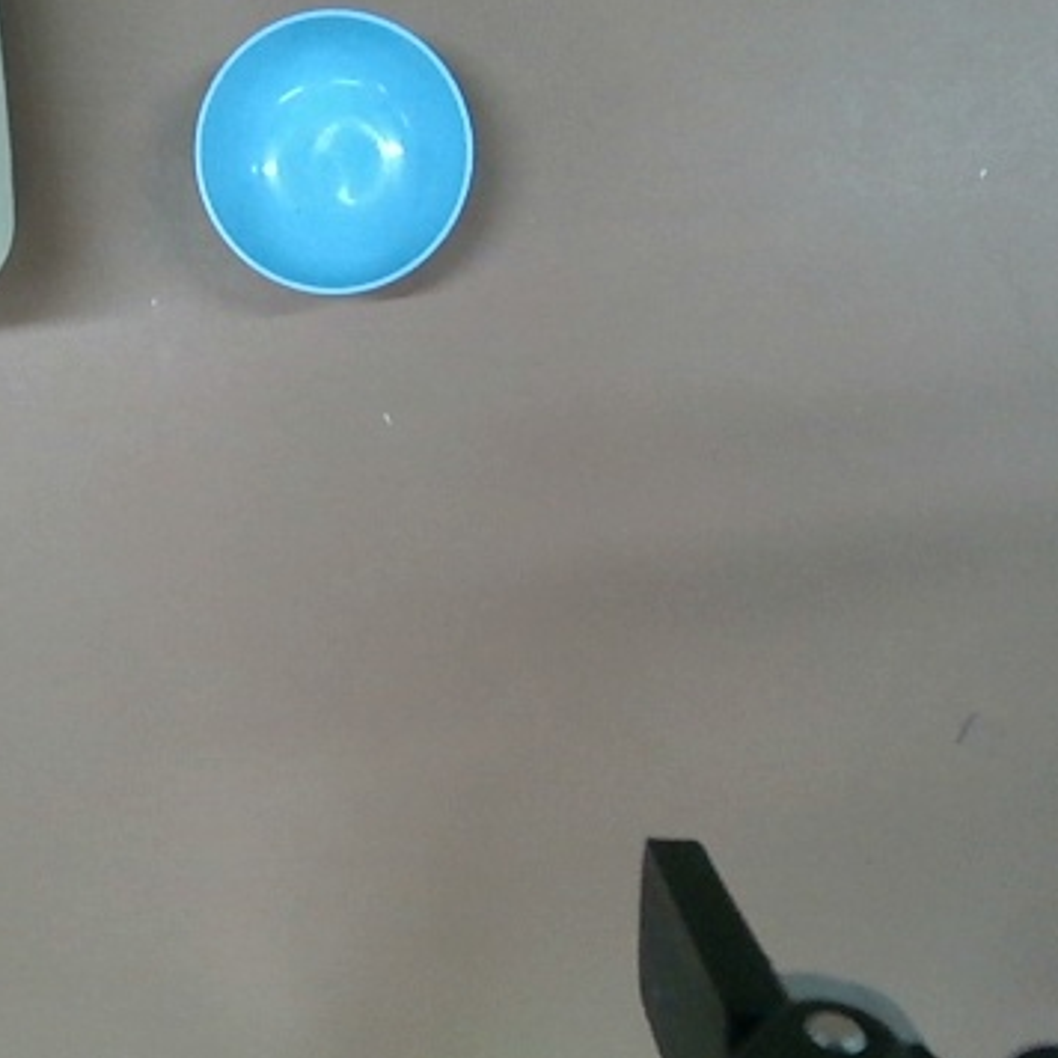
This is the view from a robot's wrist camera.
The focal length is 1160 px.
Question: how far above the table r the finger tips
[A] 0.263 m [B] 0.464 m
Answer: B

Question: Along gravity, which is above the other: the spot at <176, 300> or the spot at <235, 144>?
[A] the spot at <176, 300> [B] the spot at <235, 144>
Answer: B

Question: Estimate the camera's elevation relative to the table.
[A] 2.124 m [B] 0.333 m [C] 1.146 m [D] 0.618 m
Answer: D

